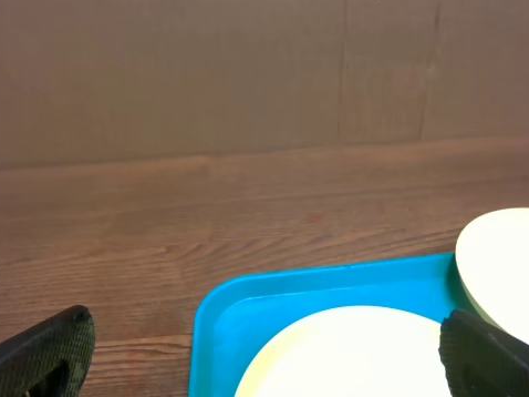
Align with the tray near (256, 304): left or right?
left

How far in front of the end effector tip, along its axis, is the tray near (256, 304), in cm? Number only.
17.4

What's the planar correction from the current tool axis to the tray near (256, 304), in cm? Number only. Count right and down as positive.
(-1.0, 15.3)

